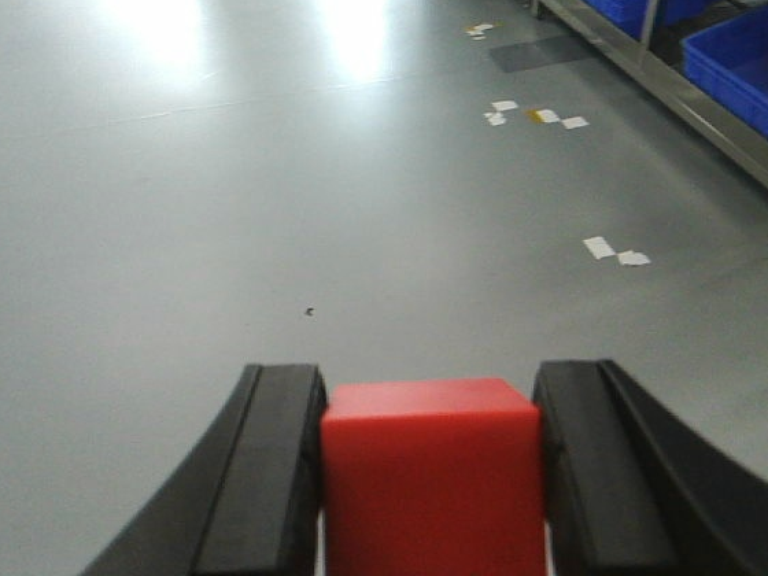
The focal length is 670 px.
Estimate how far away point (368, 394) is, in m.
0.114
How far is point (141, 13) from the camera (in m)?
2.495
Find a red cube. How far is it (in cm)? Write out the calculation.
Pixel: (434, 469)
Edge pixels: (326, 484), (541, 475)
Apparent span = sqrt((541 - 326)**2 + (484 - 475)**2) = 215 px
Physical span ~ 3.3 cm
Depth = focal length * physical span / apparent span = 670 * 3.3 / 215 = 10.3 cm
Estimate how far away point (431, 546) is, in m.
0.105
